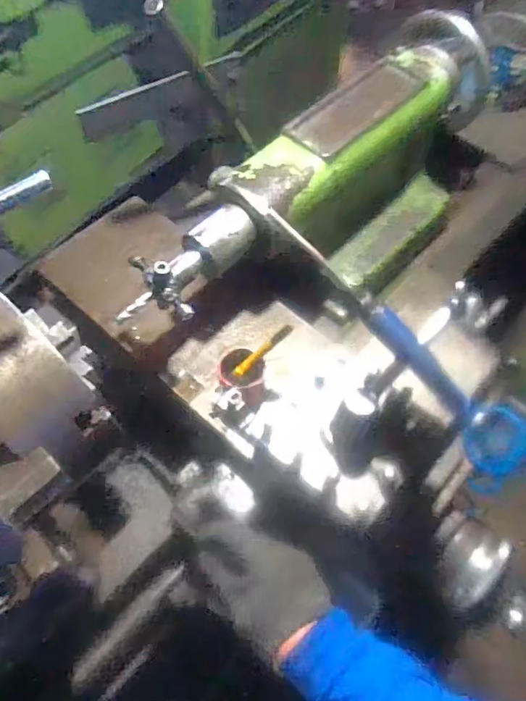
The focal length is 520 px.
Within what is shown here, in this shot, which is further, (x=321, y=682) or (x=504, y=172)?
(x=504, y=172)

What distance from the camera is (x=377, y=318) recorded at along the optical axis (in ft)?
1.37

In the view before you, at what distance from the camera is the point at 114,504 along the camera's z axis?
819 millimetres

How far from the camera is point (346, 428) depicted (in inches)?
18.37

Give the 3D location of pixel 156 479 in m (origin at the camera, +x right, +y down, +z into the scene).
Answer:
(-0.170, 0.207, 0.832)

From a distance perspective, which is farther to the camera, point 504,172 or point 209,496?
point 504,172

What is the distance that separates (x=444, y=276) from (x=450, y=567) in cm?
69.3

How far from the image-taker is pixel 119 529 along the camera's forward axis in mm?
817

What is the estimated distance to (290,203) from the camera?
664mm

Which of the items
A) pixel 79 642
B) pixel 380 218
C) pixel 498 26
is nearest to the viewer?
pixel 79 642

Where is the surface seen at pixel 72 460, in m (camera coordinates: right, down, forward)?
(-0.176, 0.102, 0.481)

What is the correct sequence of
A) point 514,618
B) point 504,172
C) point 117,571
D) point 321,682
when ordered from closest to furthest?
point 321,682, point 514,618, point 117,571, point 504,172

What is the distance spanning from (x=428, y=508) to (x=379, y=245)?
0.44m

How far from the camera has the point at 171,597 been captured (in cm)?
72.9

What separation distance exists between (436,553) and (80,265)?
679 mm

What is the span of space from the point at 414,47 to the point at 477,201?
15.24 inches

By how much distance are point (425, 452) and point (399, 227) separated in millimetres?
423

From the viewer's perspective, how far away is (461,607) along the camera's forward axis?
1.923ft

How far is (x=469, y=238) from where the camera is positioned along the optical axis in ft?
3.58

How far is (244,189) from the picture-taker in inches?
26.42

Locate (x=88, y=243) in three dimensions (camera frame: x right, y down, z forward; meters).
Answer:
(-0.287, -0.175, 0.853)

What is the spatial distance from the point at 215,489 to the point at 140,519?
21.9 cm
